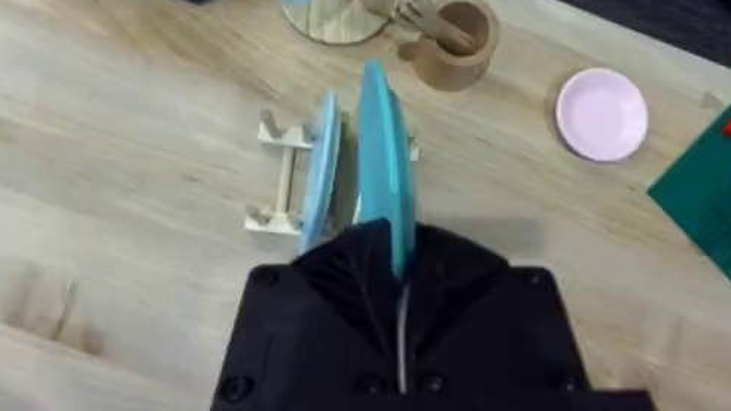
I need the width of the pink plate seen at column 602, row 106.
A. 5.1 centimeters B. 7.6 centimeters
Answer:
B. 7.6 centimeters
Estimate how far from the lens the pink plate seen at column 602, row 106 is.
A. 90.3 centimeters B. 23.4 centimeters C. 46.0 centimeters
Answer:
C. 46.0 centimeters
